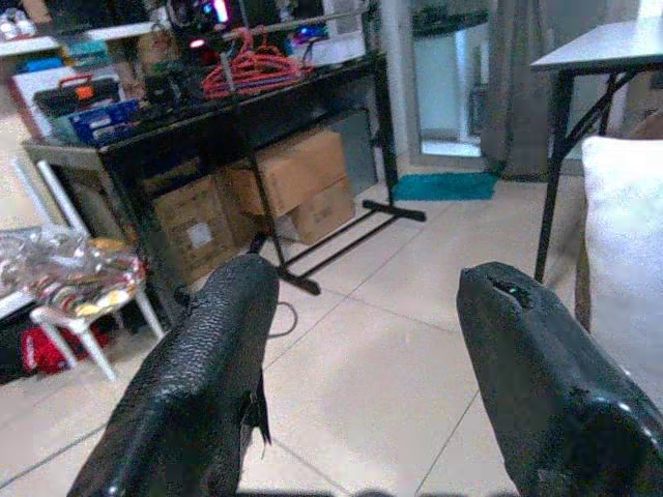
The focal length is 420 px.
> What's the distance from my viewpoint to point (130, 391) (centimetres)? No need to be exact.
Around 6 centimetres.
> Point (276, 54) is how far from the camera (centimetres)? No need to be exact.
Around 134 centimetres.
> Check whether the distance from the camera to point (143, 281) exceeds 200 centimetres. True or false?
False.
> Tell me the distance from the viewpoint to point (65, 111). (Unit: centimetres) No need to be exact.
Around 138 centimetres.
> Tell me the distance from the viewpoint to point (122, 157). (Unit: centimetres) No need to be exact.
Around 115 centimetres.
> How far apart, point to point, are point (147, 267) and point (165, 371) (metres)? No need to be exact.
Around 1.36 metres.
